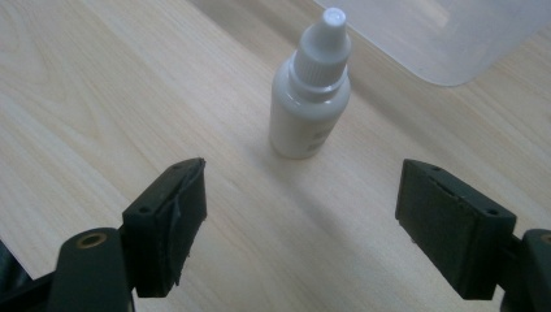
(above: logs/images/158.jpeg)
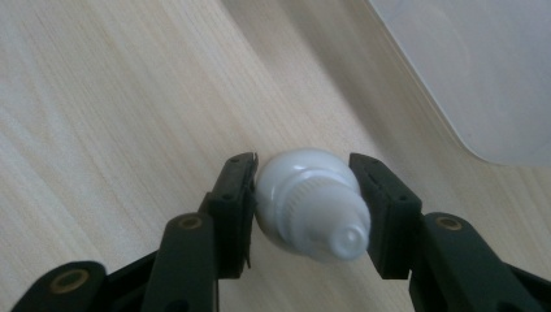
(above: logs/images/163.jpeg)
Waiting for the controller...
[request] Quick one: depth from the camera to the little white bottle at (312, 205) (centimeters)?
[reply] approximately 7.1 centimetres
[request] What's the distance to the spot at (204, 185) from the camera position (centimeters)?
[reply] approximately 12.4 centimetres
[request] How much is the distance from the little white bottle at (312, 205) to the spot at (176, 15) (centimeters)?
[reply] approximately 10.5 centimetres
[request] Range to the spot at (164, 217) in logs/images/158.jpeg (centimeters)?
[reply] approximately 6.6 centimetres
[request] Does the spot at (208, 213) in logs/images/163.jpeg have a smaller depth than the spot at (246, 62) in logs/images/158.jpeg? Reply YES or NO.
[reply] YES
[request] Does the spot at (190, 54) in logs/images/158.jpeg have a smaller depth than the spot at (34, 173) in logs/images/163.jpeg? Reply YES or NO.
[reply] NO
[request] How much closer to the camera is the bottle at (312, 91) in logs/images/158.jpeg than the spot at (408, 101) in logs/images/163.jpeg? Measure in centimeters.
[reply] 3.7 centimetres
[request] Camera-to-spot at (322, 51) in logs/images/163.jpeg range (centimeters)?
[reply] approximately 12.8 centimetres
